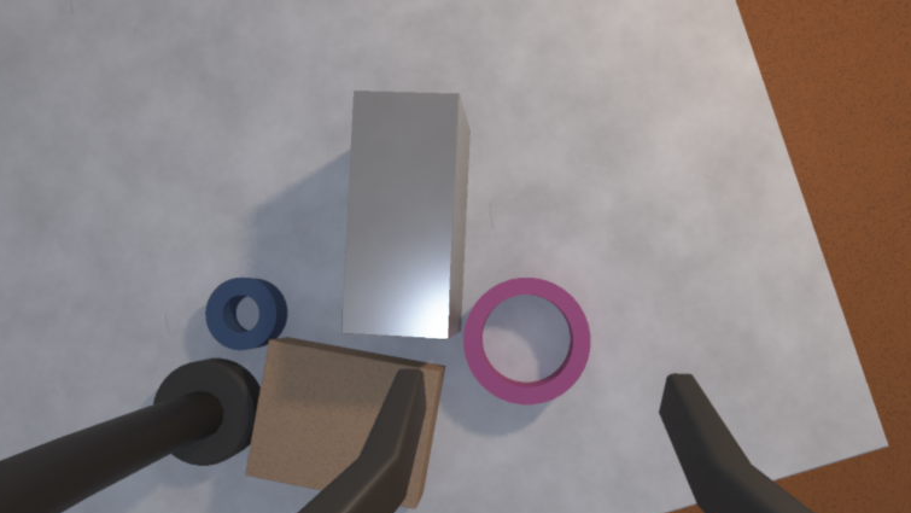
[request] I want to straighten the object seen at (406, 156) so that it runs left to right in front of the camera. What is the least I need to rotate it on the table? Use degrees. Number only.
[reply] 87
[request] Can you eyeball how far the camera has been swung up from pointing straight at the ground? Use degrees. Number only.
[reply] 9
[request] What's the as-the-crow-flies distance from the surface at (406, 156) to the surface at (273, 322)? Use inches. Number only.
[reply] 7.3
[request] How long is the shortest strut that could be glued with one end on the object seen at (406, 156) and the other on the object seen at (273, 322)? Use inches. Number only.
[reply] 3.1
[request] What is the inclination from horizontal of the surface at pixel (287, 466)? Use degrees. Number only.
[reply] 0
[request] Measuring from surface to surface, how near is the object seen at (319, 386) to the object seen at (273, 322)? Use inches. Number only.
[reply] 0.3
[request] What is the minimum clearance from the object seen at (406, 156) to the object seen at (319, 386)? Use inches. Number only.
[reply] 0.9
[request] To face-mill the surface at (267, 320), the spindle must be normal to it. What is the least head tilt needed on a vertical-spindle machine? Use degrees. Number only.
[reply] 0
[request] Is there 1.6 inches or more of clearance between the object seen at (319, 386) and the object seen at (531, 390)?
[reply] no
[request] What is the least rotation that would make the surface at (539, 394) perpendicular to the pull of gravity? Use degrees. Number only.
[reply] 0
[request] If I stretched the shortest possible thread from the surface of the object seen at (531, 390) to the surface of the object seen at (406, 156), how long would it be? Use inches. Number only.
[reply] 0.2
